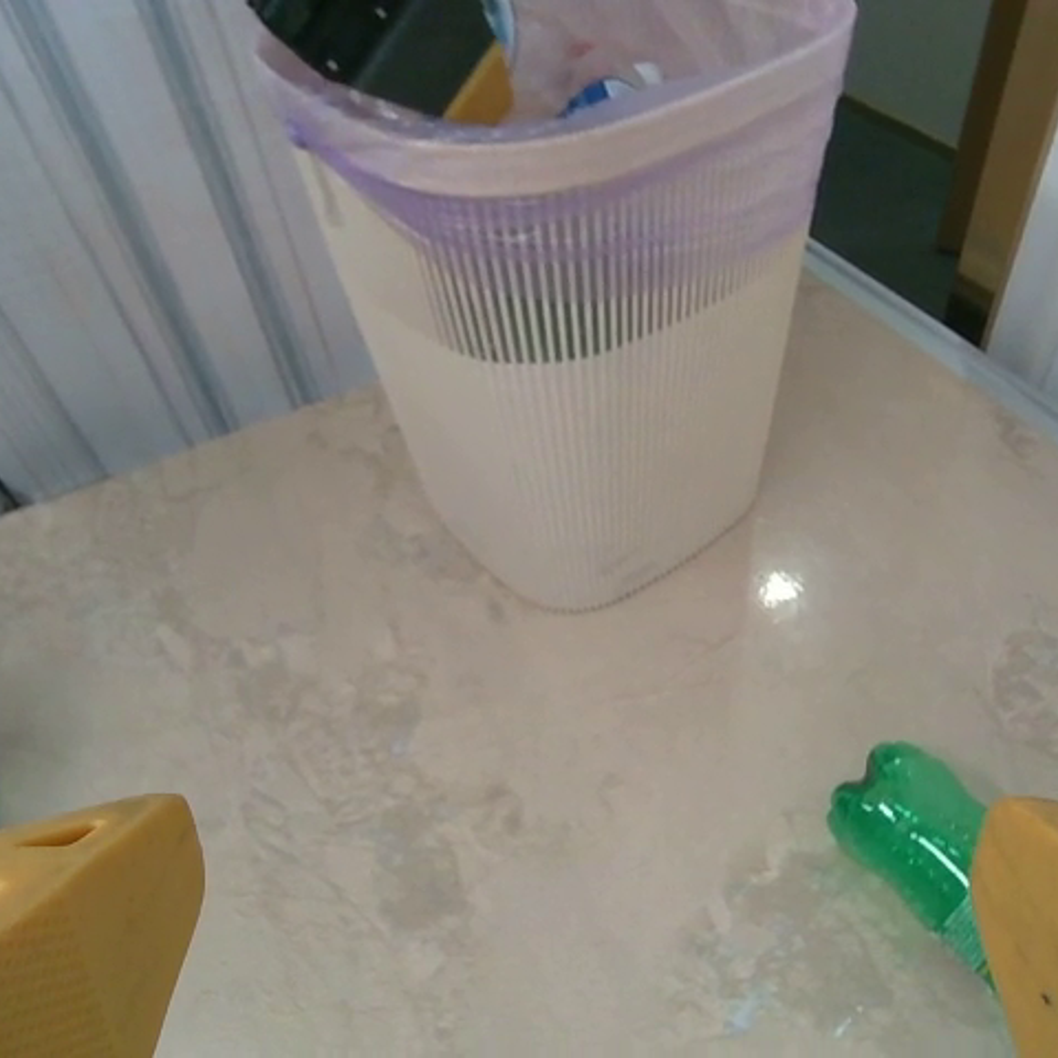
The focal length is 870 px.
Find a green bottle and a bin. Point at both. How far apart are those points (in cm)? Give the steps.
Green bottle: pixel (915, 847), depth ≈ 37.2 cm
Bin: pixel (585, 397), depth ≈ 39.6 cm
Gap across the image ≈ 24.3 cm
Depth gap = 39.6 - 37.2 = 2.4 cm
Distance = sqrt(gap across the image^2 + depth gap^2) = sqrt(24.3^2 + 2.4^2) = 24.4 cm
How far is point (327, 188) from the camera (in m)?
0.40
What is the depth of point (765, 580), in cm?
54.7
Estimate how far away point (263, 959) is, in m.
0.41
